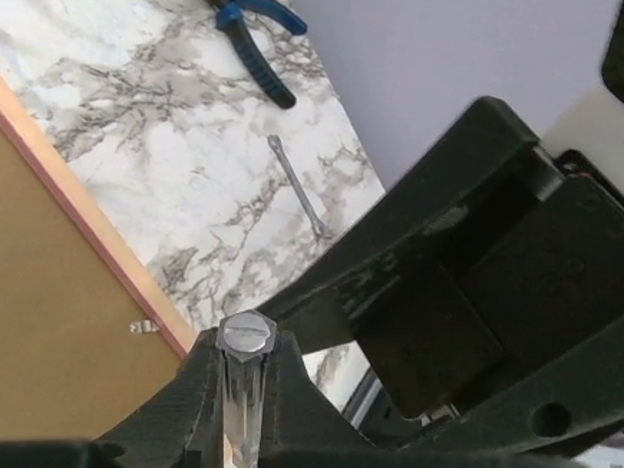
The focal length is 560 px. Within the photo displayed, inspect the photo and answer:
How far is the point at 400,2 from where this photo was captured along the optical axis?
0.602 m

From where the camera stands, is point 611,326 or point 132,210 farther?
point 132,210

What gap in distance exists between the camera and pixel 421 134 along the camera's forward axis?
0.656m

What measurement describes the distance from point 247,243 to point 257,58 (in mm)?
177

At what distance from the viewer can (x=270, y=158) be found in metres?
0.535

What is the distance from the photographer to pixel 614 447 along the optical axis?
16.43 inches

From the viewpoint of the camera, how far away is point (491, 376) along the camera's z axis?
17.2 centimetres

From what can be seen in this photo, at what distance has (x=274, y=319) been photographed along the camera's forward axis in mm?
164

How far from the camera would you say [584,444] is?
14.9cm

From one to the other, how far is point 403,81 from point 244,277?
0.308m

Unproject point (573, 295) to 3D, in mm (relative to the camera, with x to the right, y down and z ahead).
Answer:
(71, 17, 157)

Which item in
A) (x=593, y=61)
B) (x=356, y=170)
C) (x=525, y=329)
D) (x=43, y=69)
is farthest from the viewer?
(x=356, y=170)

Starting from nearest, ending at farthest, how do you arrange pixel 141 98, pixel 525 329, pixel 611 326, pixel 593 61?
pixel 611 326, pixel 525 329, pixel 141 98, pixel 593 61

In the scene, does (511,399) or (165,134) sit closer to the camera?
(511,399)

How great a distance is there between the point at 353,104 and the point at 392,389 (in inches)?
20.28

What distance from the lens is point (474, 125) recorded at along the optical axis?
0.550ft

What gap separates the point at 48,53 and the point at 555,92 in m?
0.466

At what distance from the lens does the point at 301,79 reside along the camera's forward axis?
0.607m

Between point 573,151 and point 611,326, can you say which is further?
point 573,151

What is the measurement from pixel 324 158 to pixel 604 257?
46.4 cm

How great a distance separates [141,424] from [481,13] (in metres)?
0.583

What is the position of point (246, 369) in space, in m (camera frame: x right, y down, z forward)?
(-0.015, 0.030, 0.123)

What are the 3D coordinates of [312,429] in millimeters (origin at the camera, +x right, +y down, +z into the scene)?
(0, 29, 81)
